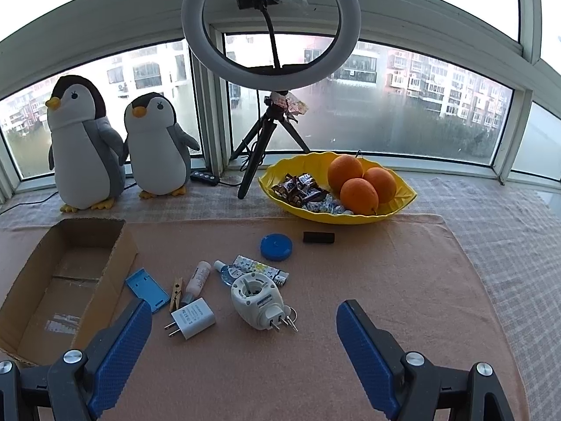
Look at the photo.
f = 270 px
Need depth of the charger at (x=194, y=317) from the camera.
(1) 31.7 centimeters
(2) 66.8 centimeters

1

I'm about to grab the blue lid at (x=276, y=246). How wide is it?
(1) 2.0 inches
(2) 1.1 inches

1

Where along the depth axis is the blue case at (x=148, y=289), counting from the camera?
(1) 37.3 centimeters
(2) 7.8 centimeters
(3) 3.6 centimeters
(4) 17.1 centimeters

1

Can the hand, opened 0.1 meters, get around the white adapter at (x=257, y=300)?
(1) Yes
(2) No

1

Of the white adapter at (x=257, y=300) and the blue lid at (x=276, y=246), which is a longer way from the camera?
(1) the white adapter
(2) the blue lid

2

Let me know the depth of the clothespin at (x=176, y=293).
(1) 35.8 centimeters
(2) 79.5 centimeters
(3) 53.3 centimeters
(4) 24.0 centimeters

1

